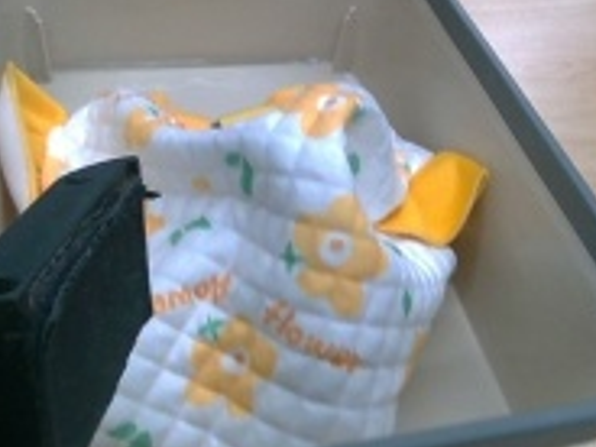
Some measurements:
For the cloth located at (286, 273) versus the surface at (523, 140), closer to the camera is the cloth located at (286, 273).
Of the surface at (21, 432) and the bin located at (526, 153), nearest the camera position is the surface at (21, 432).
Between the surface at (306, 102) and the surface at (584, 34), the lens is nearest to the surface at (306, 102).
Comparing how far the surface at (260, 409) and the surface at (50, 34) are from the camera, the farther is the surface at (50, 34).
